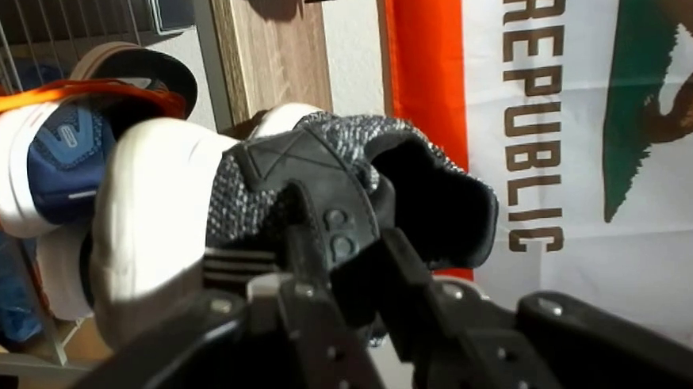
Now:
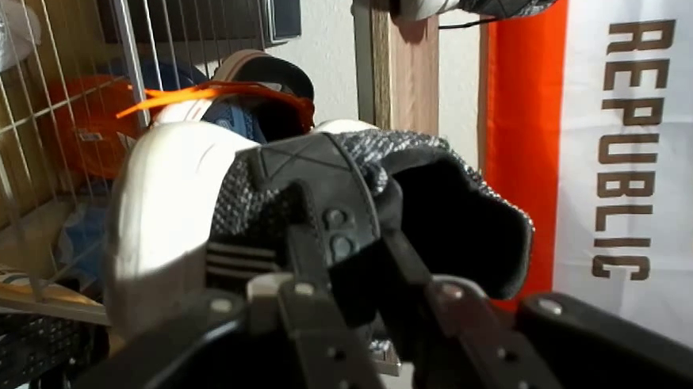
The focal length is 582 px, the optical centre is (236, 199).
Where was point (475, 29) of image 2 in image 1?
[370, 6]
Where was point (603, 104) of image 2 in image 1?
[505, 76]
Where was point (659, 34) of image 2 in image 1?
[551, 0]
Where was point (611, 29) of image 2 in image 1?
out of view
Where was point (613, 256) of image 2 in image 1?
[528, 229]
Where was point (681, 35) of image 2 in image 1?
[572, 0]
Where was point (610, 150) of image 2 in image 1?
[515, 122]
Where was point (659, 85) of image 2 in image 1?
[556, 52]
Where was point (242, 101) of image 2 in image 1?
[93, 102]
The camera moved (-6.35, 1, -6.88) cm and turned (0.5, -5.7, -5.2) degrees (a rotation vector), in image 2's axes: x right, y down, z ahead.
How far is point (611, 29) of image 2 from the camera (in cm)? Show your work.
Same point in image 1: out of view, so can't triangulate
Depth ≈ 85.1 cm
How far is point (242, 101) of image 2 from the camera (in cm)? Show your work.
Same point in image 1: (93, 102)
Lens distortion: small
Without the rotation = (93, 102) rotated by (-0.5, 5.7, 5.2) degrees = (162, 99)
Shift in x = 162 − 242 = -80 px
Pixels from centre = 162 − 236 = -74 px
Depth = (focal length × move right − pixels from centre × move ahead) ÷ shift = (582 × (-6.35) − (-74) × (-6.88)) ÷ (-80) = (-3695.7 − 509.12) ÷ (-80) = -4204.82 ÷ (-80) = 52.6 cm
